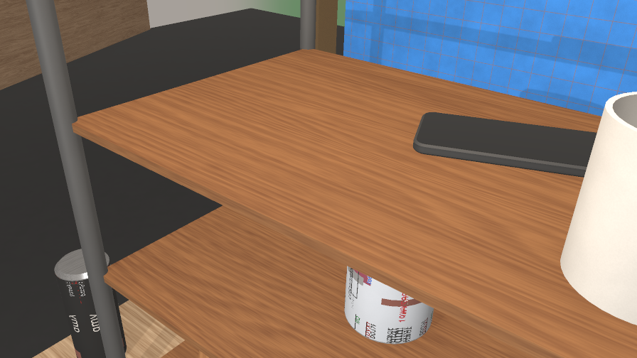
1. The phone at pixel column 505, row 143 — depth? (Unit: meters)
Roughly 0.395 m
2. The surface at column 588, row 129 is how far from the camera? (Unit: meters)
Roughly 0.444 m
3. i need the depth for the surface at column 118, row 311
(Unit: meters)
Roughly 0.598 m
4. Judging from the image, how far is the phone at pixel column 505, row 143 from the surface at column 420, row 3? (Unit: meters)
Roughly 0.482 m
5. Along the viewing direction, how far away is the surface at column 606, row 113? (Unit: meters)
Roughly 0.239 m
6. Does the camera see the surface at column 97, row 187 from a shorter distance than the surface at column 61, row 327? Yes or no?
No
